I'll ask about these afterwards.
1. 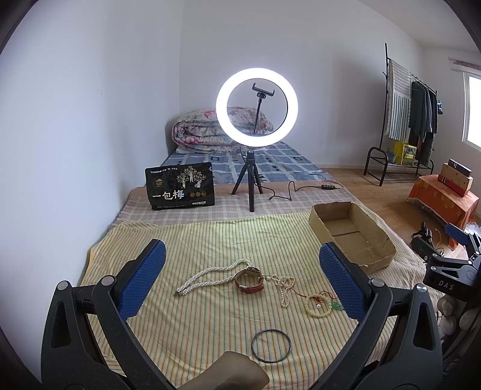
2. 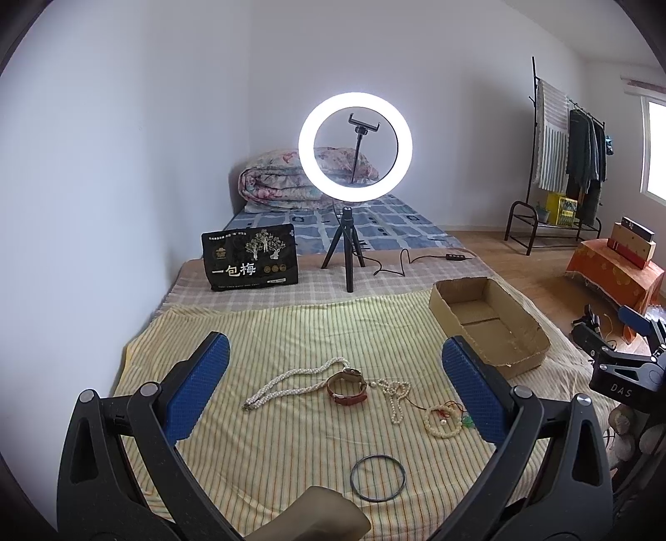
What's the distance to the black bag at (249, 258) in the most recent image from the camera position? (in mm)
603
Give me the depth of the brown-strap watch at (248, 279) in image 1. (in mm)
370
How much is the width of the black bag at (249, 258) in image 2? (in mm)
150
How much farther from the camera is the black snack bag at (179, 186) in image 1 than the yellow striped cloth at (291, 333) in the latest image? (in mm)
125
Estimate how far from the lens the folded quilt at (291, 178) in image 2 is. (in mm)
1257
